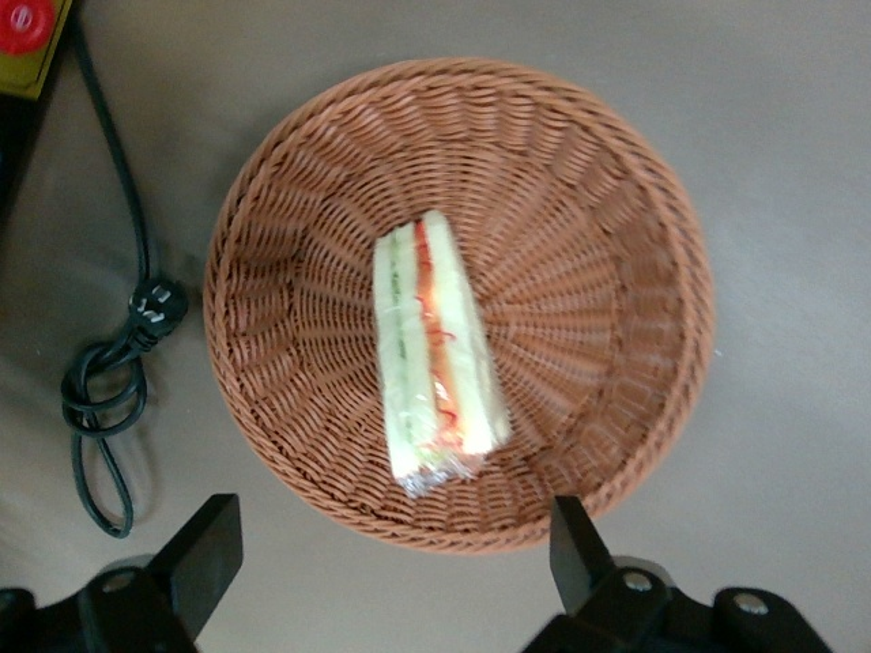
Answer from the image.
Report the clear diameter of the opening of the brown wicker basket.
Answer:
10.7 in
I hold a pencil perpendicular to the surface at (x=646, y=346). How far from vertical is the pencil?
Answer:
59 deg
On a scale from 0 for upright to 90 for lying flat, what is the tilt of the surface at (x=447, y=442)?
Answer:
63 deg
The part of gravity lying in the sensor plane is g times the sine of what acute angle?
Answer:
16 deg
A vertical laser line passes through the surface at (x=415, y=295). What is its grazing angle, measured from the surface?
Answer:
43 deg
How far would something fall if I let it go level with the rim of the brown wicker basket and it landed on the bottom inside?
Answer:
1.6 in
